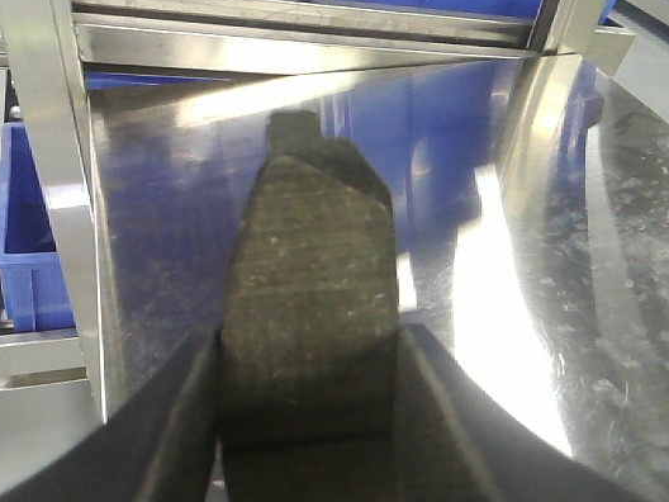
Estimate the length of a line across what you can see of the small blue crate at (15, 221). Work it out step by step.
Physical size: about 29.7 cm
Edge pixels: (0, 161), (43, 330)
Apparent size = sqrt((43 - 0)^2 + (330 - 161)^2) = 174 px
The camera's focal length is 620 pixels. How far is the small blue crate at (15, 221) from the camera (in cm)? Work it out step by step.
Distance from the camera = focal length * physical size / apparent size = 620 * 29.7 / 174 = 105.8 cm
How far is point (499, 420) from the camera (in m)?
0.084
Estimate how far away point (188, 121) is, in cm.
61.4
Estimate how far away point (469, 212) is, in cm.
53.9
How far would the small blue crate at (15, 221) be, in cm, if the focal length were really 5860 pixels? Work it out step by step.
Distance from the camera = focal length * physical size / apparent size = 5860 * 29.7 / 174 = 1000.2 cm
